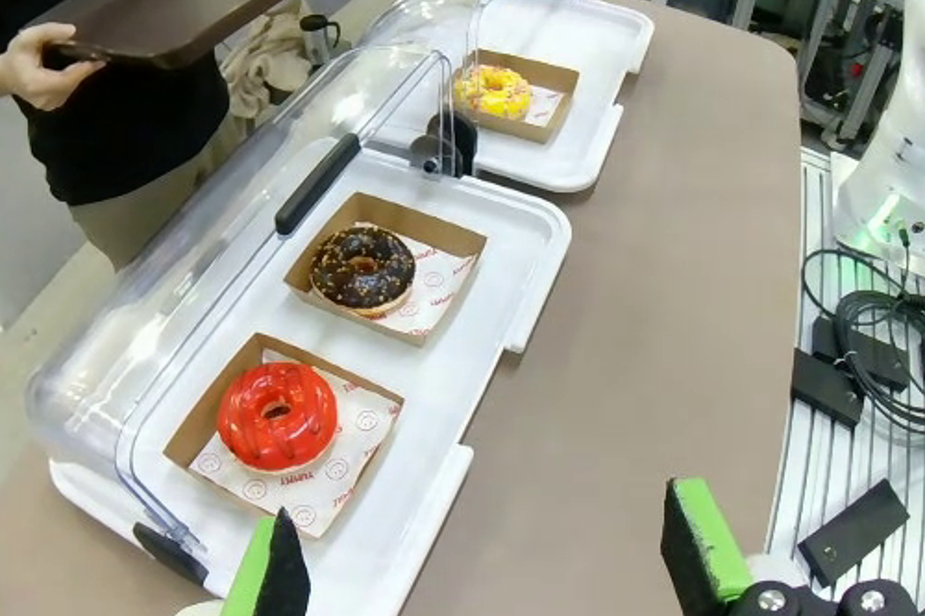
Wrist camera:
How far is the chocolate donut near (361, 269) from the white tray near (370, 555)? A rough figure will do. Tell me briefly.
Close to 0.25 meters.
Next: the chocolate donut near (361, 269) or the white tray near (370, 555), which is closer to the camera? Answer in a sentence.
It looks like the white tray is nearer.
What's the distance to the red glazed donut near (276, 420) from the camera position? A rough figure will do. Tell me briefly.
Close to 0.49 meters.
